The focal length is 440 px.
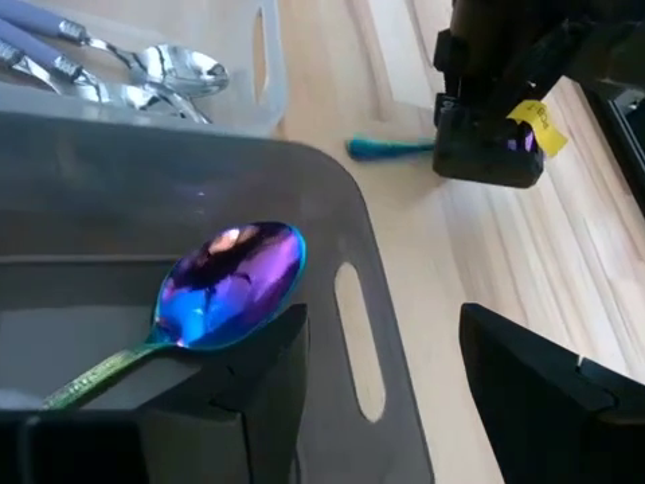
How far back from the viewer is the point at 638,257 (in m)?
0.388

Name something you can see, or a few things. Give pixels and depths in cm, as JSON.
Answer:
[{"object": "dark smoked tray", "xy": [126, 176], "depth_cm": 15.7}]

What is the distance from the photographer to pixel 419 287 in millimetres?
262

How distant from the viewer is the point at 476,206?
0.319m

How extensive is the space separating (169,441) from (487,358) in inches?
2.77

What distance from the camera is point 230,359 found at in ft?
0.243

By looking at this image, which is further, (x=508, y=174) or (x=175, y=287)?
(x=508, y=174)

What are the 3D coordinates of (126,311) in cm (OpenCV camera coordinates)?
(-8.2, 2.9, 18.8)

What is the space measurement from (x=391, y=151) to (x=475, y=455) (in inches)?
7.77

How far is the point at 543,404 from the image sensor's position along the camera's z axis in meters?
0.069

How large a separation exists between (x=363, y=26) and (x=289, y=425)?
0.353 metres

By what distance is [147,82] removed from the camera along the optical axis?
0.241 meters

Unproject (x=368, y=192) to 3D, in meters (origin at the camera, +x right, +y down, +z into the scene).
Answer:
(0.030, -0.031, 0.279)

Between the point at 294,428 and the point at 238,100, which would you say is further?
the point at 238,100

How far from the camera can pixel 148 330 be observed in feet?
0.617

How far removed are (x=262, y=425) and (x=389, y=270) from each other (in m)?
0.198

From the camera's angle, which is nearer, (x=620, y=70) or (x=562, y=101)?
(x=620, y=70)

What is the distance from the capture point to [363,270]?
0.157 meters
